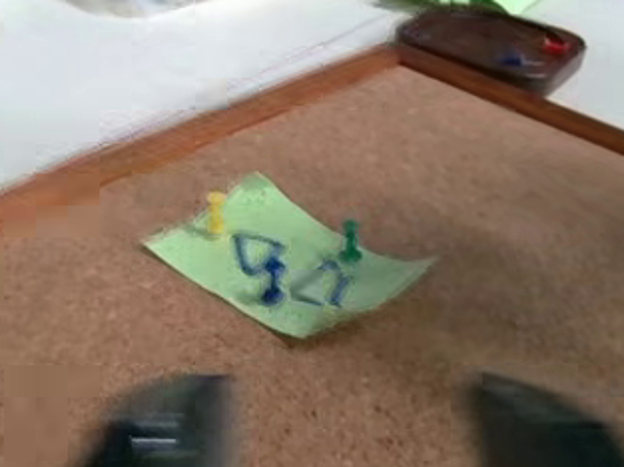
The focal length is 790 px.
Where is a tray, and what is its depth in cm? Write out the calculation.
Location: (493, 48)
Edge pixels: (421, 12), (573, 73)
Apparent size = √((573 − 421)² + (73 − 12)²) = 164 px
Real size ≈ 9.1 cm
Distance from the camera = focal length × real size ÷ apparent size = 790 × 9.1 ÷ 164 = 43.8 cm
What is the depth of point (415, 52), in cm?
38.6
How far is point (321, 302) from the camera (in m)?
0.23
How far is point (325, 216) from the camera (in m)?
0.27
